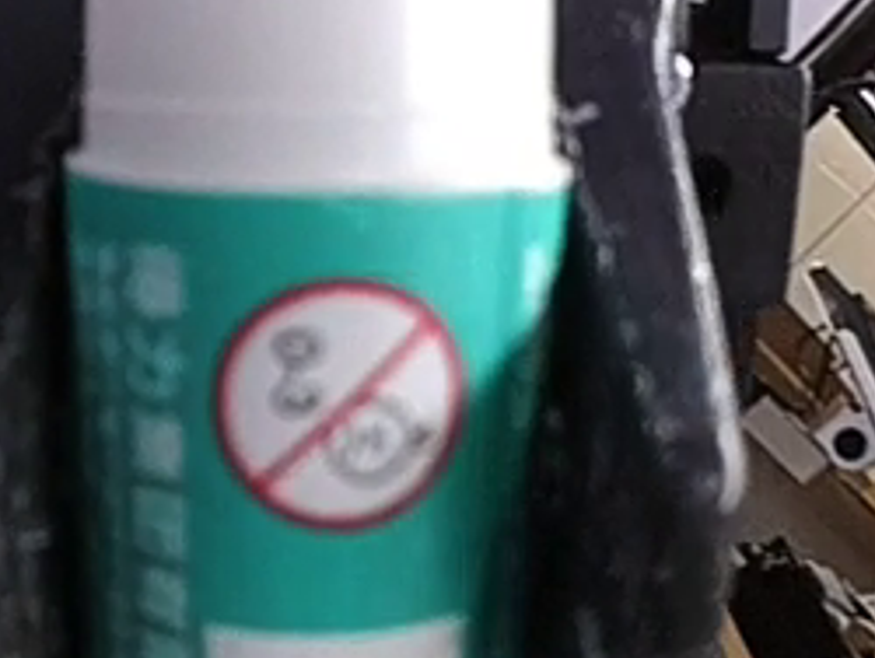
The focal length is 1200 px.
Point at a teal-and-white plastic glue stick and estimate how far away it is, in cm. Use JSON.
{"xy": [313, 173], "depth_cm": 4.7}
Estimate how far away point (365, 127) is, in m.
0.05
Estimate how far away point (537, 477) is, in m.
0.05
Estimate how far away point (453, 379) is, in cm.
4.9
